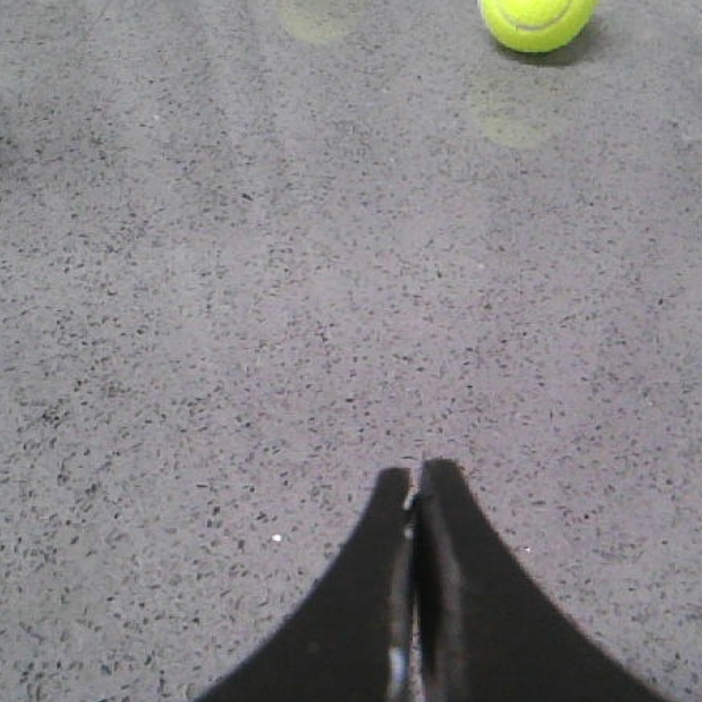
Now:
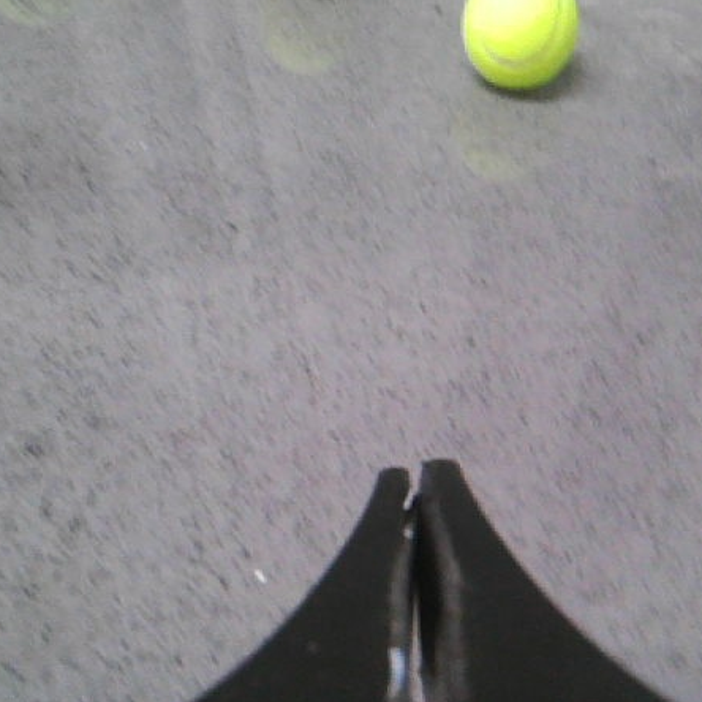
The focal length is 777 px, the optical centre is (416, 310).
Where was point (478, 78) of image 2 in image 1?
[494, 43]
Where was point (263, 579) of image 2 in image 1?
[280, 540]
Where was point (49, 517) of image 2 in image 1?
[66, 483]
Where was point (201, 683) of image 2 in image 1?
[217, 644]
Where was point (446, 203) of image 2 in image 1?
[461, 169]
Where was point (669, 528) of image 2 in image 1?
[690, 490]
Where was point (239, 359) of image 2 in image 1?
[254, 327]
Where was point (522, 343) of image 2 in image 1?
[539, 308]
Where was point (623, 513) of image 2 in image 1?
[643, 475]
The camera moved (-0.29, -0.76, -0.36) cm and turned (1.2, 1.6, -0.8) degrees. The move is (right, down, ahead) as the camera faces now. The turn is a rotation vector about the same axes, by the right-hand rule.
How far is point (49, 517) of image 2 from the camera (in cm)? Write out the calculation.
In image 1: (66, 483)
Lens distortion: small
Without the rotation = (66, 483) rotated by (-1.2, -1.6, 0.8) degrees = (35, 497)
Disparity in y = 497 - 517 = -20 px
Pixels from centre = 497 - 310 = 187 px
Depth = (focal length × move down - pixels from centre × move ahead) / disparity = (777 × (-0.76) - 187 × (-0.36)) / (-20) = (-590.52 - (-67.32)) / (-20) = -523.2 / (-20) = 26.2 cm
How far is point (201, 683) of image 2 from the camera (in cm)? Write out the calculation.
In image 1: (217, 644)
Lens distortion: small
Without the rotation = (217, 644) rotated by (-1.2, -1.6, 0.8) degrees = (187, 663)
Disparity in y = 663 - 683 = -20 px
Pixels from centre = 663 - 310 = 353 px
Depth = (focal length × move down - pixels from centre × move ahead) / disparity = (777 × (-0.76) - 353 × (-0.36)) / (-20) = (-590.52 - (-127.08)) / (-20) = -463.44 / (-20) = 23.2 cm
